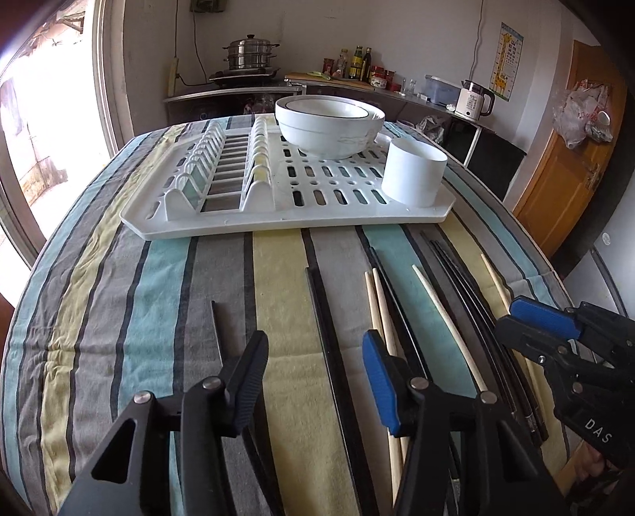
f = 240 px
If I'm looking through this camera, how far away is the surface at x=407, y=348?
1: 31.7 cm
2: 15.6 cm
2

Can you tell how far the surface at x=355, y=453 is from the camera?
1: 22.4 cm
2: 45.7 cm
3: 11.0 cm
3

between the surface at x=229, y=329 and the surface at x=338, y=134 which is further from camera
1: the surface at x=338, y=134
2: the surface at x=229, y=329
1

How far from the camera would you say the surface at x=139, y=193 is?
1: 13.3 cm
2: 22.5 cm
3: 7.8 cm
2

